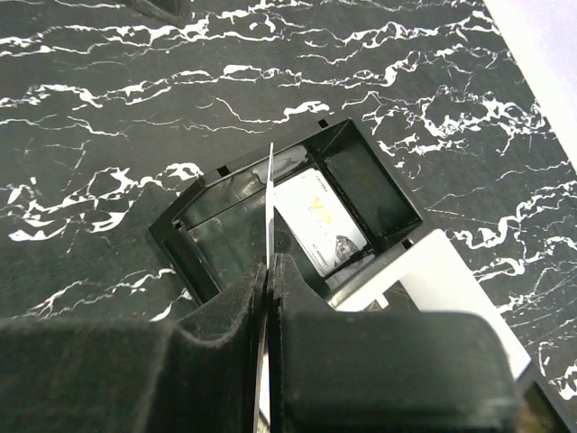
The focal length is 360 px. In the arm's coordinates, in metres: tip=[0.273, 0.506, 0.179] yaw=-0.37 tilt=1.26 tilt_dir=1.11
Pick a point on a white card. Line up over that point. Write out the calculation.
White card: at (322, 221)
Where the gripper would land: (224, 306)
Error right in the image: about 0.085 m
Error up in the image: about 0.079 m
Image right, in the arm's axes = (cos(yaw), sin(yaw)) = (cos(-0.37), sin(-0.37)) = (0.932, -0.362)
Image up, in the arm's axes = (-sin(yaw), cos(yaw)) = (0.362, 0.932)
Move = error right * image right + error up * image up = 0.085 * (0.932, -0.362) + 0.079 * (0.362, 0.932) = (0.108, 0.043) m
Goal = tip + move = (0.273, 0.506) + (0.108, 0.043) = (0.381, 0.549) m
Distance to move = sqrt(0.108^2 + 0.043^2) = 0.116 m
Lined up before moving (within 0.02 m)? 0.116 >= 0.02, so no
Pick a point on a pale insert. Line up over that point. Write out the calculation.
Pale insert: at (433, 289)
Where the gripper would land: (224, 306)
Error right in the image: about 0.175 m
Error up in the image: about 0.015 m
Image right, in the arm's axes = (cos(yaw), sin(yaw)) = (cos(-0.37), sin(-0.37)) = (0.932, -0.362)
Image up, in the arm's axes = (-sin(yaw), cos(yaw)) = (0.362, 0.932)
Move = error right * image right + error up * image up = 0.175 * (0.932, -0.362) + 0.015 * (0.362, 0.932) = (0.169, -0.049) m
Goal = tip + move = (0.273, 0.506) + (0.169, -0.049) = (0.442, 0.457) m
Distance to move = sqrt(0.169^2 + (-0.049)^2) = 0.176 m
Lined up before moving (within 0.02 m)? 0.176 >= 0.02, so no
